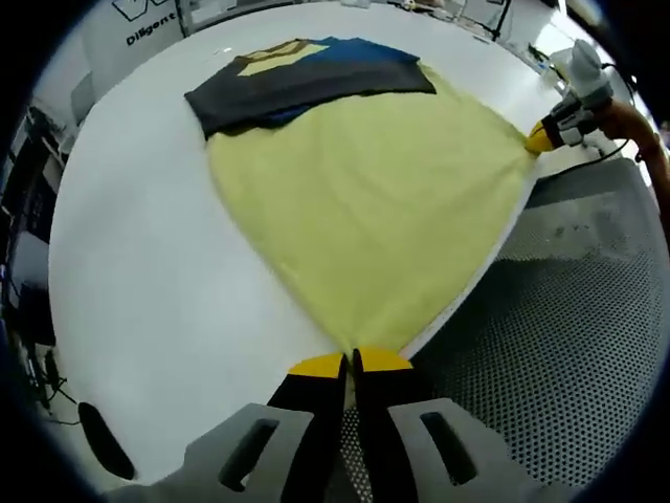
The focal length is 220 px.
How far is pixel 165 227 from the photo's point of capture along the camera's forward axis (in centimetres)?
14.2

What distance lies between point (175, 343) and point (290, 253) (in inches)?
4.33

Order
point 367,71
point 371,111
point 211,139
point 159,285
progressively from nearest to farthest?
1. point 159,285
2. point 211,139
3. point 371,111
4. point 367,71

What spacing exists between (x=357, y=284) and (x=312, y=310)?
0.033 metres

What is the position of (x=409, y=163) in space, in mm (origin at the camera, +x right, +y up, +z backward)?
(59, 75, -173)

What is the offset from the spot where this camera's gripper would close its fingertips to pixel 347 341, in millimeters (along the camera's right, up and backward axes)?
(7, -4, -4)

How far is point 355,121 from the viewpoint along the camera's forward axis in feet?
0.611

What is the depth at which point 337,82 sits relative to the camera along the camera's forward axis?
20.9 centimetres

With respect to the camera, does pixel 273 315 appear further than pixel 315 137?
No

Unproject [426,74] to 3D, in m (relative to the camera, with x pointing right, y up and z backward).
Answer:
(0.134, 0.274, -0.244)

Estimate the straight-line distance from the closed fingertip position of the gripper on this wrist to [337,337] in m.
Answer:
0.005

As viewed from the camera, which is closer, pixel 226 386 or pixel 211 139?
pixel 226 386

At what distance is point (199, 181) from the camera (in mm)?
157

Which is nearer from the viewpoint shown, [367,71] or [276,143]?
[276,143]

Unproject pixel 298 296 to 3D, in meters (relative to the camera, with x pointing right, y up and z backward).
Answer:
(-0.026, -0.027, -0.135)

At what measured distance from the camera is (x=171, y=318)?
122mm

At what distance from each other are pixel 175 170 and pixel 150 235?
0.068 metres

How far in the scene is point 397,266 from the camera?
0.145 m

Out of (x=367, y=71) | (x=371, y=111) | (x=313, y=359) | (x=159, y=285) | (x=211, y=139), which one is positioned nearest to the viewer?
(x=313, y=359)

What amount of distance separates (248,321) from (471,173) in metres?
0.225

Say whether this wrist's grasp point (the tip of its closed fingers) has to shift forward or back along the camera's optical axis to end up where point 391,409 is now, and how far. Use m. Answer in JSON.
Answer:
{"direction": "back", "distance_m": 0.067}

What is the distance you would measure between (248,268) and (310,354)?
0.222 feet

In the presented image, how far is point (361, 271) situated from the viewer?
5.58 inches

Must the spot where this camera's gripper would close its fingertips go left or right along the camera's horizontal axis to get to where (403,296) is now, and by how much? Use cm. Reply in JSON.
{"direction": "right", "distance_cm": 4.4}

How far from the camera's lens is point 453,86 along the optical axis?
0.244 metres

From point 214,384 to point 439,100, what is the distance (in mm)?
372

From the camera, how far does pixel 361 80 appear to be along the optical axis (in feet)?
0.704
